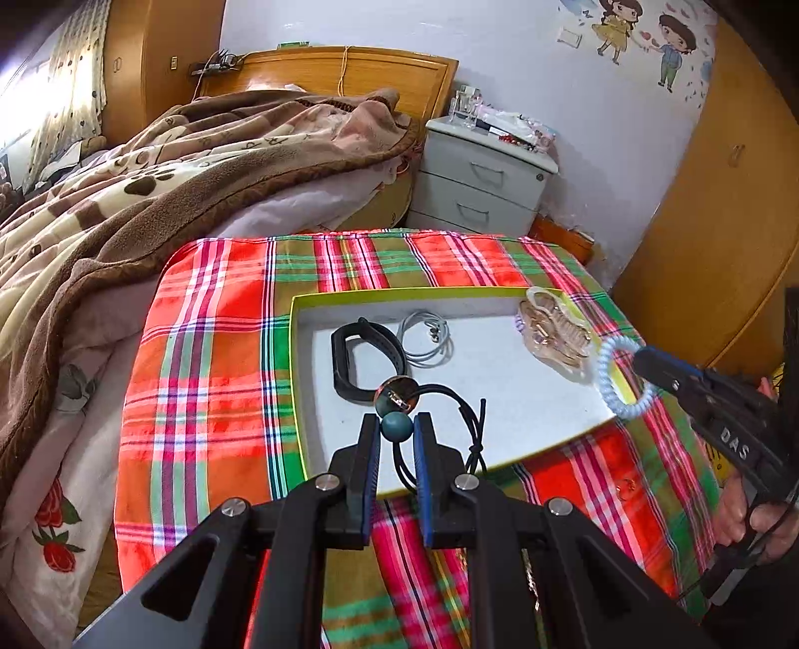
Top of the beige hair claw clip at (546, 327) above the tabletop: 40 millimeters.
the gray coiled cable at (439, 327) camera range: 263 millimeters.
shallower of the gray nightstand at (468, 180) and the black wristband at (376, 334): The black wristband.
